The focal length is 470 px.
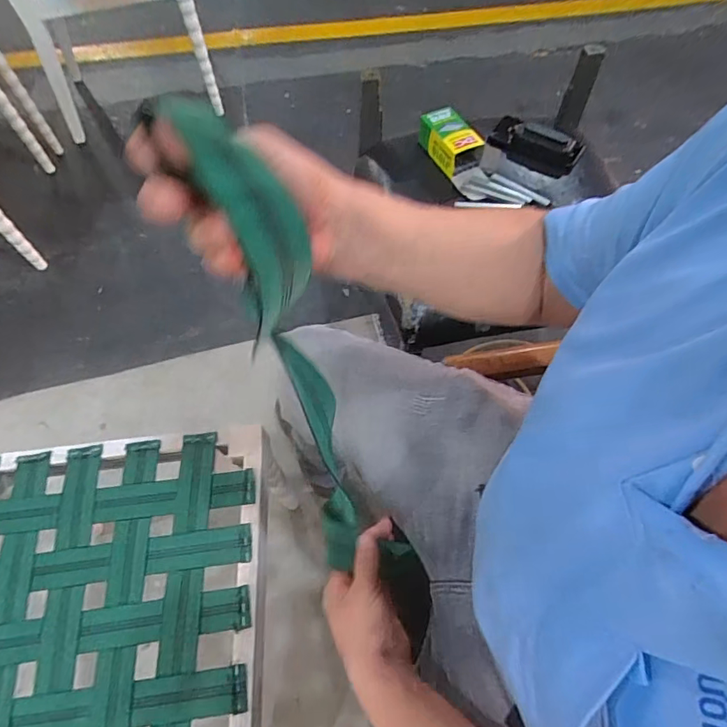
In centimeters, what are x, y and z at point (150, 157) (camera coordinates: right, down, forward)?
(-12.1, -11.6, 26.8)

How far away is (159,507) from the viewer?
0.616 metres

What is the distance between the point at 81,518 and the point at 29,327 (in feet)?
2.998

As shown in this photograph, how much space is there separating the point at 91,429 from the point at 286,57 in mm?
1565

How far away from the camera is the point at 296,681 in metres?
0.902

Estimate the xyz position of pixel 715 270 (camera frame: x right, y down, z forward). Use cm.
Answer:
(17.6, -4.7, 23.7)

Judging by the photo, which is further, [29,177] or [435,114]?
[29,177]

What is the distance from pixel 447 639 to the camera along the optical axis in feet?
1.582

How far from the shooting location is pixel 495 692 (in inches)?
16.31

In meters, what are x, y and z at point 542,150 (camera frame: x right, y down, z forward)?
(0.318, -0.379, 0.842)

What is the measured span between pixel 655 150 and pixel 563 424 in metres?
1.642

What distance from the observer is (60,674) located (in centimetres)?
53.9

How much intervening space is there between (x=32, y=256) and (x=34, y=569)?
1.069 meters

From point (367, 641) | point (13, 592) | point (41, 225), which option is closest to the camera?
point (367, 641)

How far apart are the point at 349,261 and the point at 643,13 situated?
2198mm

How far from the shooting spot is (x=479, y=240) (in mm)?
392

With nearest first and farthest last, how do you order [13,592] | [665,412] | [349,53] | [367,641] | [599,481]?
[665,412]
[599,481]
[367,641]
[13,592]
[349,53]

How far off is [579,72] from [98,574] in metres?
1.081

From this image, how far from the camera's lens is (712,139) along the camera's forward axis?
0.266 metres

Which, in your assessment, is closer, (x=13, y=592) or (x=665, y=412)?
(x=665, y=412)

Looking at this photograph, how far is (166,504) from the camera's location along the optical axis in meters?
0.618

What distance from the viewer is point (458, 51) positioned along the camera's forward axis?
173.6cm

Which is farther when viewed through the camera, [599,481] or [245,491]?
[245,491]
